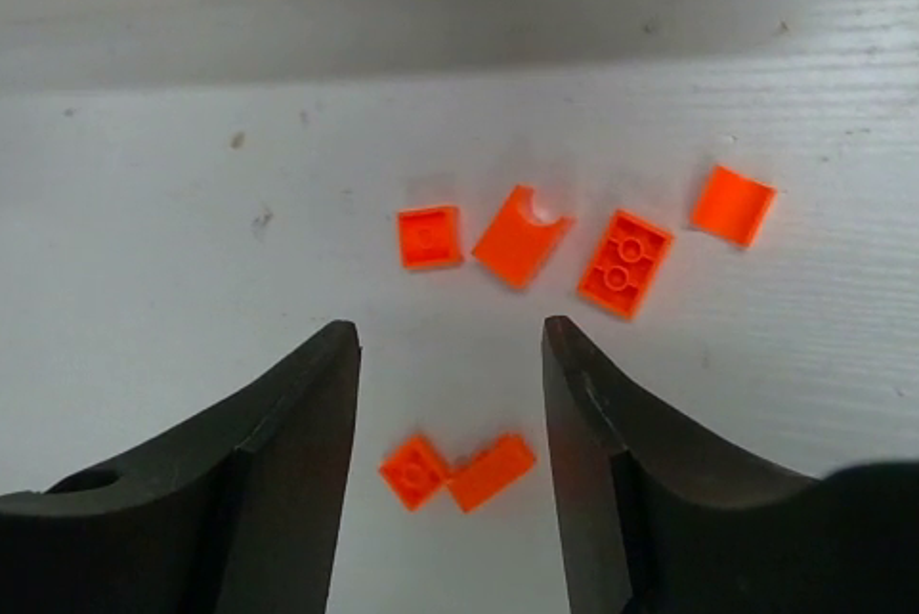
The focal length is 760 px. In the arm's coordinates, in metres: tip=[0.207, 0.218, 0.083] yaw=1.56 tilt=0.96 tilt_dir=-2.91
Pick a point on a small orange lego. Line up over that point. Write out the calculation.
Small orange lego: pixel (732, 203)
Going straight down, the gripper lands at: (533, 316)
Error right in the image ≈ 0.053 m
Error up in the image ≈ 0.029 m
Image right, in the arm's axes = (cos(yaw), sin(yaw)) = (cos(1.56), sin(1.56)) = (0.011, 1.000)
Image up, in the arm's axes = (-sin(yaw), cos(yaw)) = (-1.000, 0.011)
Move = error right * image right + error up * image up = 0.053 * (0.011, 1.000) + 0.029 * (-1.000, 0.011) = (-0.028, 0.053) m
New position = tip + move = (0.207, 0.218) + (-0.028, 0.053) = (0.179, 0.271) m
Length of the move = sqrt((-0.028)^2 + 0.053^2) = 0.060 m
Lined up to begin with (within 0.02 m)? 0.060 >= 0.02, so no
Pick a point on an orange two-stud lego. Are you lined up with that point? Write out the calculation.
Orange two-stud lego: pixel (516, 245)
Going straight down, the gripper lands at: (533, 316)
Error right in the image ≈ 0.000 m
Error up in the image ≈ 0.019 m
Image right, in the arm's axes = (cos(yaw), sin(yaw)) = (cos(1.56), sin(1.56)) = (0.011, 1.000)
Image up, in the arm's axes = (-sin(yaw), cos(yaw)) = (-1.000, 0.011)
Move = error right * image right + error up * image up = 0.000 * (0.011, 1.000) + 0.019 * (-1.000, 0.011) = (-0.019, 0.000) m
New position = tip + move = (0.207, 0.218) + (-0.019, 0.000) = (0.188, 0.218) m
Length of the move = sqrt((-0.019)^2 + 0.000^2) = 0.019 m
Lined up (within 0.02 m)? 0.019 < 0.02, so yes
